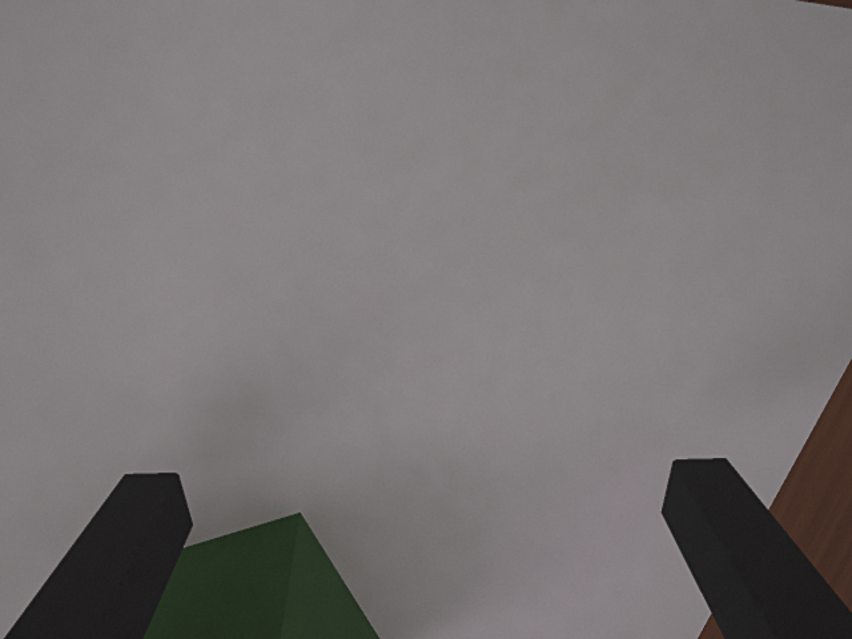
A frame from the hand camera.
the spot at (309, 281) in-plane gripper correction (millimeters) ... left 17, then up 32
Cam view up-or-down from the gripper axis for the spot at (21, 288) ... up
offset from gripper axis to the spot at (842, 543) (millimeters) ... right 87, then down 32
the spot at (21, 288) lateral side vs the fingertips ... left
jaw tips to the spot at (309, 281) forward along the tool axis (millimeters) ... 9
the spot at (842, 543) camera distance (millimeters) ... 121
